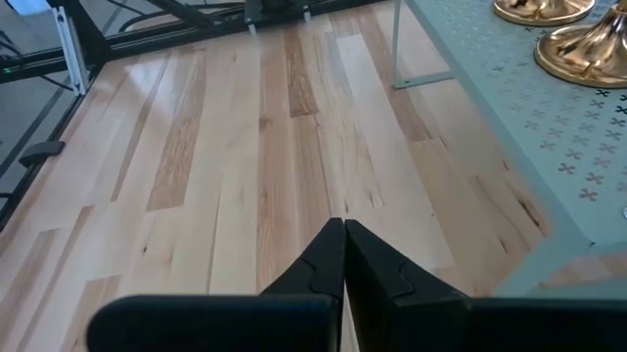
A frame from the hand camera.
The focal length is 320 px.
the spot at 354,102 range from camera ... 16.6 inches
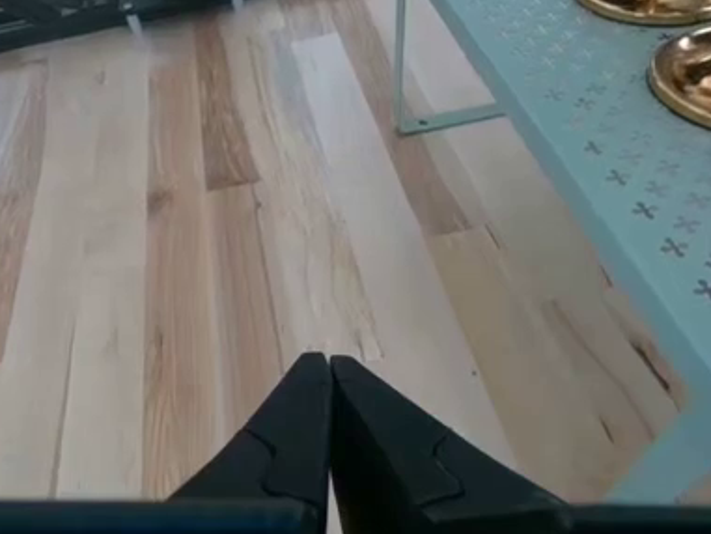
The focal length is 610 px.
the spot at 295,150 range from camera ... 17.4 inches
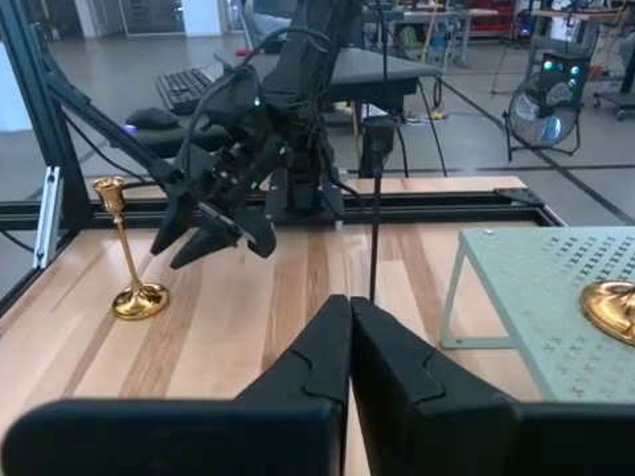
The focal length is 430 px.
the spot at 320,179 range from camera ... 26.3 inches
